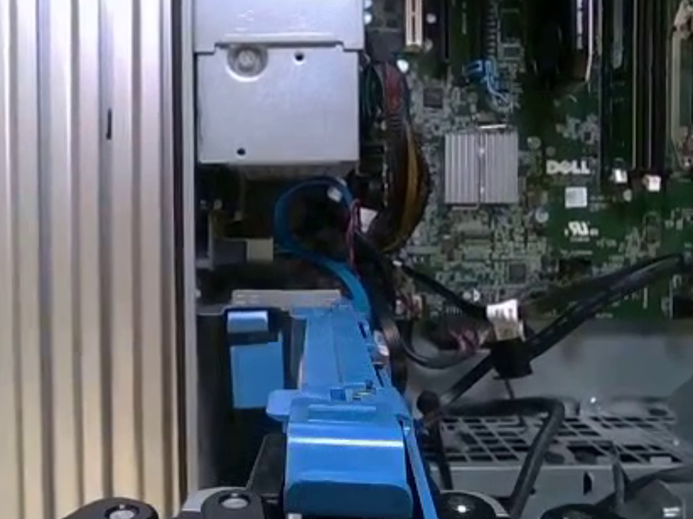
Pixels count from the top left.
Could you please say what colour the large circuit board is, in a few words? Green
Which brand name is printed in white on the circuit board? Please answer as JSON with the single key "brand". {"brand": "DELL"}
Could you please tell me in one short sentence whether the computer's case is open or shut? The computer's case is open.
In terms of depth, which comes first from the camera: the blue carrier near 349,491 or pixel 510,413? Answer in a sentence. The blue carrier near 349,491 is nearer the lens.
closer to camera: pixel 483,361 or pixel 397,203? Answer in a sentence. I'd say pixel 397,203.
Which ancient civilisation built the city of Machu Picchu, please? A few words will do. The Inca
